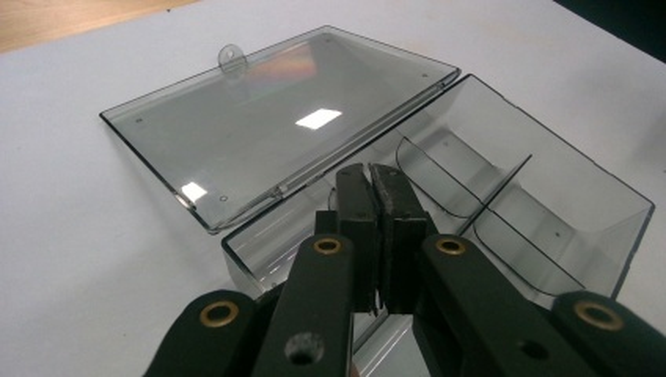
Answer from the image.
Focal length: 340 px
From where this photo was taken, how far away is the lid at (275, 118)?
Options: 7.4 centimeters | 22.3 centimeters | 15.4 centimeters | 10.7 centimeters
22.3 centimeters

What distance separates the spot at (552, 65) from the camera?
Options: 54.6 centimeters | 91.8 centimeters | 154.2 centimeters | 32.5 centimeters
32.5 centimeters

If I drew a straight line from the lid at (275, 118) to the spot at (192, 291), how long would it be?
Options: 6.6 centimeters | 11.8 centimeters | 3.7 centimeters | 2.1 centimeters
11.8 centimeters

the depth at the spot at (211, 259)?
Options: 16.5 centimeters | 29.9 centimeters
16.5 centimeters

How far is the spot at (38, 131) from me, looking through this camera?
Options: 12.1 centimeters | 18.6 centimeters
18.6 centimeters

Between the spot at (197, 247) and the spot at (159, 330), which is nearer the lens?
Options: the spot at (159, 330) | the spot at (197, 247)
the spot at (159, 330)

In three-dimensional space, how far apart are the spot at (211, 259) and the spot at (38, 131)?
Options: 2.8 centimeters | 12.4 centimeters | 5.9 centimeters | 26.2 centimeters
12.4 centimeters

Let me know the depth of the spot at (192, 291).
Options: 10.4 centimeters | 15.6 centimeters
15.6 centimeters

